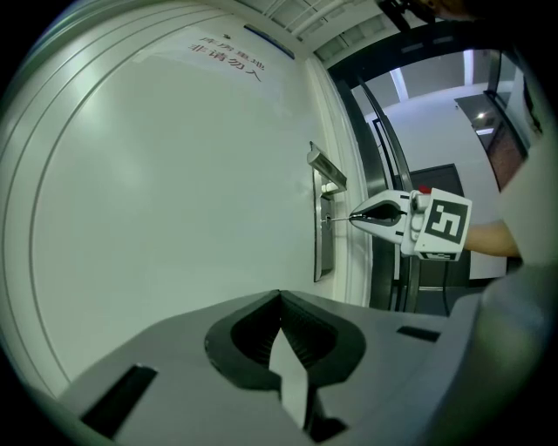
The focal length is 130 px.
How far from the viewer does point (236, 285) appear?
0.155 m

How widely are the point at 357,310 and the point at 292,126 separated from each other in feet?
1.145

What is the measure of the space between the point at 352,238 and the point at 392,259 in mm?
316

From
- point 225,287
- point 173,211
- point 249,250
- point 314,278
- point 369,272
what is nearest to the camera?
point 173,211

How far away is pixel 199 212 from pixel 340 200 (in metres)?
0.322

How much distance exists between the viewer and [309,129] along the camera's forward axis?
317 mm

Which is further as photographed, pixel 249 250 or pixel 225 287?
pixel 249 250

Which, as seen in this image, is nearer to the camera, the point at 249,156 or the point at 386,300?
the point at 249,156

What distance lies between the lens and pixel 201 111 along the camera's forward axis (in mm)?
141

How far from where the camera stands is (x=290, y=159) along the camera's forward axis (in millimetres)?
249

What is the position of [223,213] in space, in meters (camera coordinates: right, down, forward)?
(-0.071, -0.012, 0.156)

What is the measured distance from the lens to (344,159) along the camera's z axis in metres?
0.361

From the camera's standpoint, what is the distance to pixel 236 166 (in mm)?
173

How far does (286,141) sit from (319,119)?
26.1 centimetres

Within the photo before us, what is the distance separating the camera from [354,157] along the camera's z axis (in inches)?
15.14

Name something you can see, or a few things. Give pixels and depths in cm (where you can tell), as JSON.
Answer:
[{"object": "lock plate", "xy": [324, 240], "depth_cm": 27.6}, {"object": "key", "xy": [341, 219]}]

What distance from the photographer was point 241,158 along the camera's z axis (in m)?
0.180

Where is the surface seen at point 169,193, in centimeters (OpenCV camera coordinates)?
(-12.1, -3.2, 11.7)
